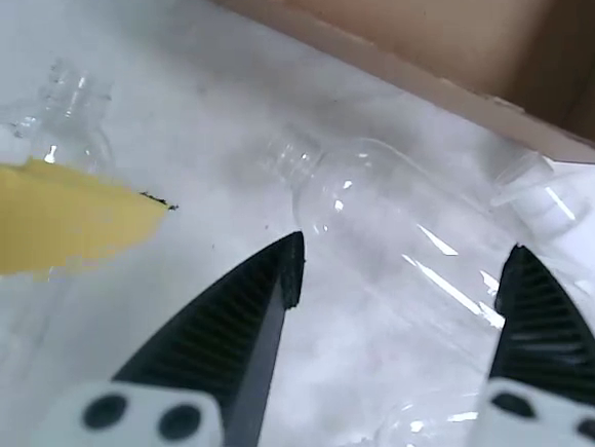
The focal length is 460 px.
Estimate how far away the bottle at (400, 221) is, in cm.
18.6
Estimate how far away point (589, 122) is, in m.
0.16
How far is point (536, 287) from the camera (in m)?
0.11
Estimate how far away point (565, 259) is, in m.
0.19
